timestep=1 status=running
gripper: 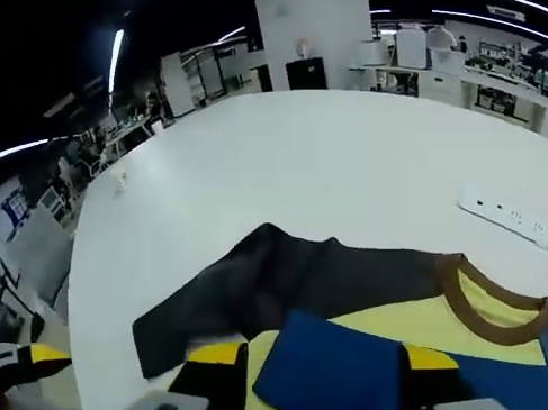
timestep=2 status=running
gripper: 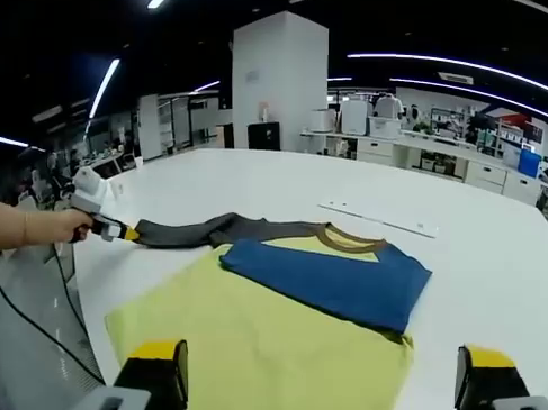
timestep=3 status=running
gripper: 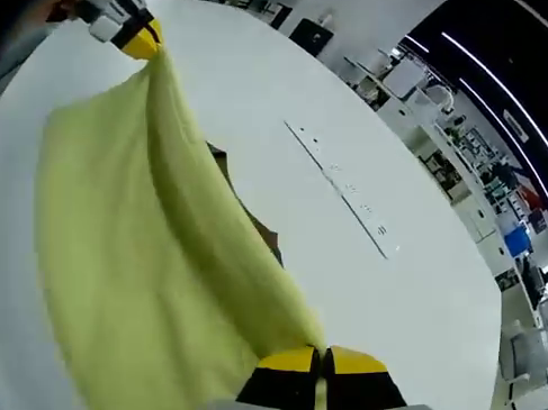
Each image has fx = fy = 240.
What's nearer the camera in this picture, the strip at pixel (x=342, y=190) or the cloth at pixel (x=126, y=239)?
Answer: The cloth
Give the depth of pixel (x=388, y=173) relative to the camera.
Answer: 0.513 m
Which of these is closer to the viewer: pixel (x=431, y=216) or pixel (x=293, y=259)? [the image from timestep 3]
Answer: Pixel (x=293, y=259)
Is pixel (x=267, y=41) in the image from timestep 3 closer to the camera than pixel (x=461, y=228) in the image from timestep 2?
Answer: No
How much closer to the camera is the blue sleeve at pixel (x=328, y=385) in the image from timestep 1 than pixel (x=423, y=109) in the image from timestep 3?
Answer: 1.601 m
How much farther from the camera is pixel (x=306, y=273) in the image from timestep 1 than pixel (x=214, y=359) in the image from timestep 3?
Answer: 0.096 m
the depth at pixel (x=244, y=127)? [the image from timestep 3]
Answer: 0.344 m
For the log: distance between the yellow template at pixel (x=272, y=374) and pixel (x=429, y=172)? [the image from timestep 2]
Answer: 4.850 m
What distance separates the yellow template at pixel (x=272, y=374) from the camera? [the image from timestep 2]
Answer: 0.194 m
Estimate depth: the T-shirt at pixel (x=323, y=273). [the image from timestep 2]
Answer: 0.335 m
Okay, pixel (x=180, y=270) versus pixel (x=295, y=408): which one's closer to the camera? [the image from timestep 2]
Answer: Pixel (x=295, y=408)
